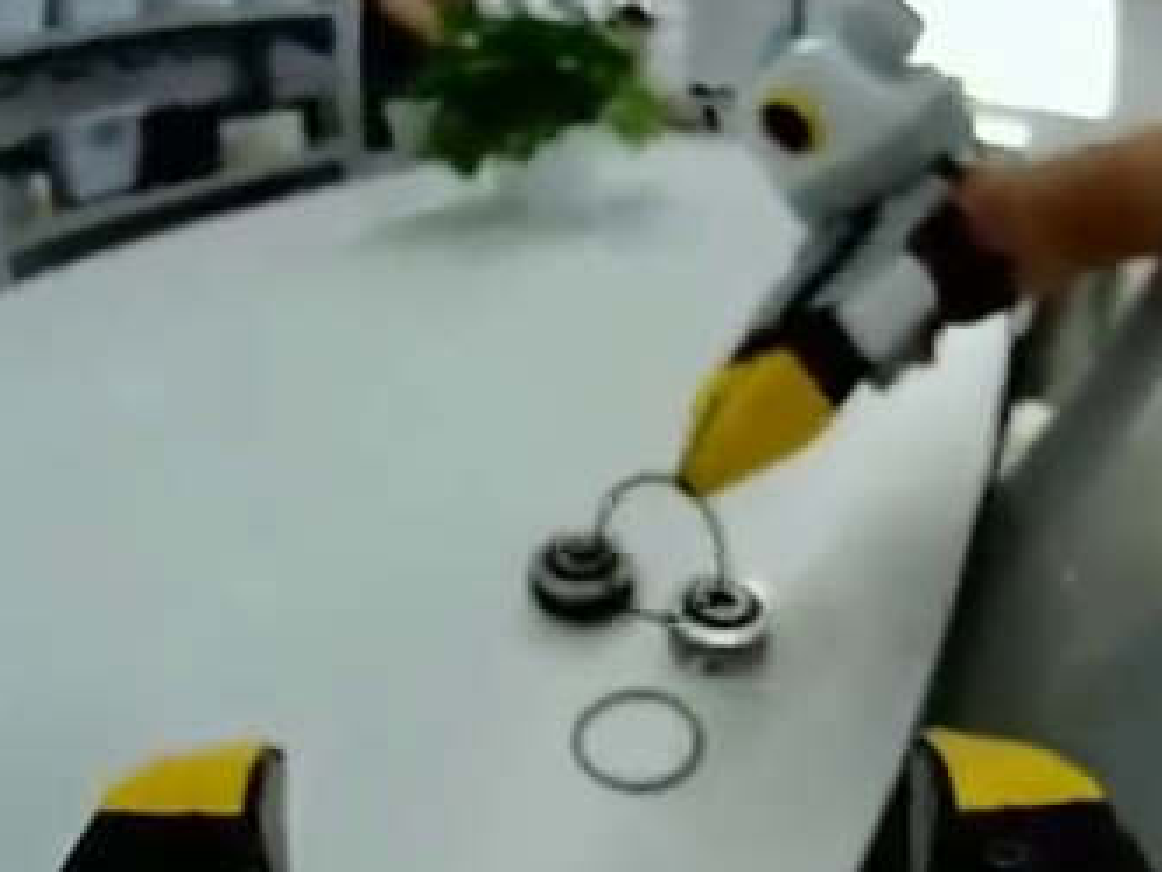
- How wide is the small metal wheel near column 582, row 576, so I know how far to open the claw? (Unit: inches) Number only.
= 1.6
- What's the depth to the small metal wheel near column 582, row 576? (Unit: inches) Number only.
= 11.4
